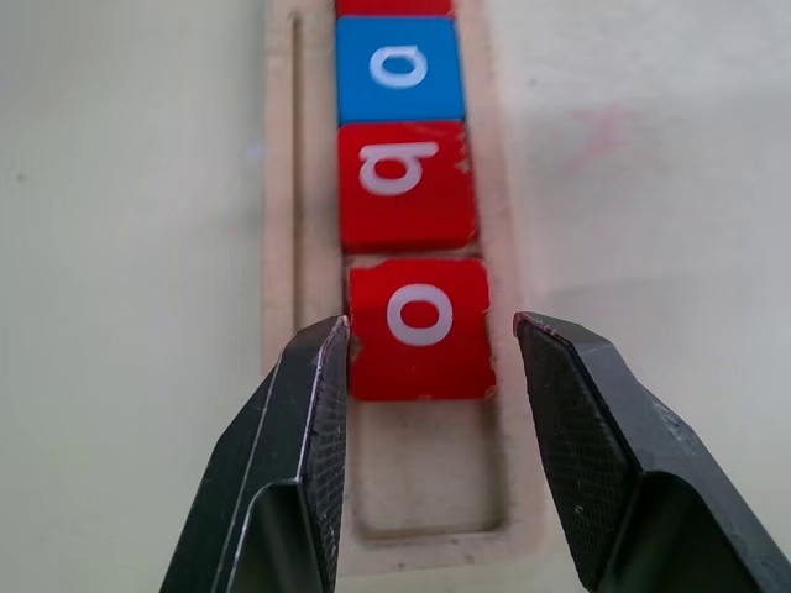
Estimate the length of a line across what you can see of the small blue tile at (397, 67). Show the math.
Actual span ≈ 3.0 cm
Edges: (338, 70), (459, 64)
Span in pixels = √((459 − 338)² + (70 − 64)²) = 121 px
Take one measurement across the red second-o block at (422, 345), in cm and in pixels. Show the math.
Actual span ≈ 3.0 cm
Edges: (422, 258), (422, 398)
Span in pixels = 398 − 258 = 140 px
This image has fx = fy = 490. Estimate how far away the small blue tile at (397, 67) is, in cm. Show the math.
Distance from the camera = focal length × actual span / span in pixels = 490 × 3.0 / 121 = 12.1 cm
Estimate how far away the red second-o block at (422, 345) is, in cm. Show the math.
Distance from the camera = focal length × actual span / span in pixels = 490 × 3.0 / 140 = 10.5 cm
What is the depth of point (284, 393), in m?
0.07
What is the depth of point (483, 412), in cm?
10.3
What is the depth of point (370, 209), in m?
0.11
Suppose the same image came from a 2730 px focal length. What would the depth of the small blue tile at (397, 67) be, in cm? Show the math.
Distance from the camera = focal length × actual span / span in pixels = 2730 × 3.0 / 121 = 67.7 cm
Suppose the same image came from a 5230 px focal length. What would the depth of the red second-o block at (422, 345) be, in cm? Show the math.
Distance from the camera = focal length × actual span / span in pixels = 5230 × 3.0 / 140 = 112.1 cm
